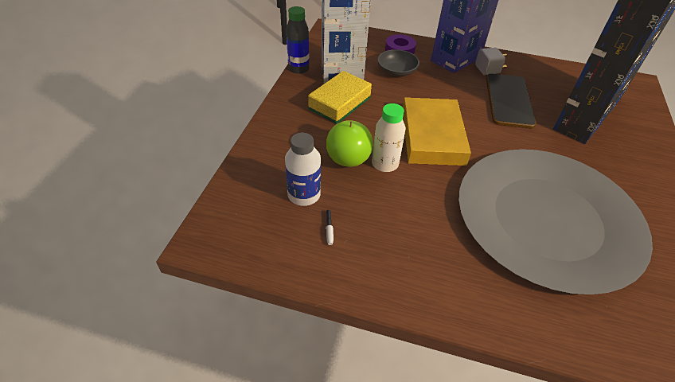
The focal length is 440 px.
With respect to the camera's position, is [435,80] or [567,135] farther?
[435,80]

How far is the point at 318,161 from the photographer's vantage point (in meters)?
0.602

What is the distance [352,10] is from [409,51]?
0.681 ft

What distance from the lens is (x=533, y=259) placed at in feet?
1.924

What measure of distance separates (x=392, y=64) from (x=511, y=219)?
418 mm

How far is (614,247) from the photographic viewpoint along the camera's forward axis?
0.603 m

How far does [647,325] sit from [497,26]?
2.114 metres

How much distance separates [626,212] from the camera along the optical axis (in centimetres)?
64.0

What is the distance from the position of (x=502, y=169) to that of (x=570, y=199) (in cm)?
10.6

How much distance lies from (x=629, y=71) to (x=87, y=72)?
6.586ft

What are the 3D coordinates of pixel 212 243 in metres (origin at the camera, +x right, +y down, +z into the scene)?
(-0.169, 0.070, 0.597)

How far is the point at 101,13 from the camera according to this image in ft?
7.509

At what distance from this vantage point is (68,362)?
3.604 feet

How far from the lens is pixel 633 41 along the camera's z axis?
0.626 meters

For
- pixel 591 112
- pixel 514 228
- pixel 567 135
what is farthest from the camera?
pixel 567 135

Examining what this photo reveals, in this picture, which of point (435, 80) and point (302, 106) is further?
point (435, 80)

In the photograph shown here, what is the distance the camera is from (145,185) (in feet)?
4.918

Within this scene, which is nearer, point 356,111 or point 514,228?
point 514,228

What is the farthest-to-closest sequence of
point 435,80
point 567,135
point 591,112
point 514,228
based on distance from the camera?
point 435,80 > point 567,135 > point 591,112 > point 514,228

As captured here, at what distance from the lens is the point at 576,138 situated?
29.93 inches

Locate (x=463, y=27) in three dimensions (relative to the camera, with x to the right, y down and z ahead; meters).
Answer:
(0.233, -0.302, 0.821)

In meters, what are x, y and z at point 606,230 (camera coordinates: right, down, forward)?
(0.380, 0.056, 0.627)

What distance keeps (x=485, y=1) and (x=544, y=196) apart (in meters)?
0.386
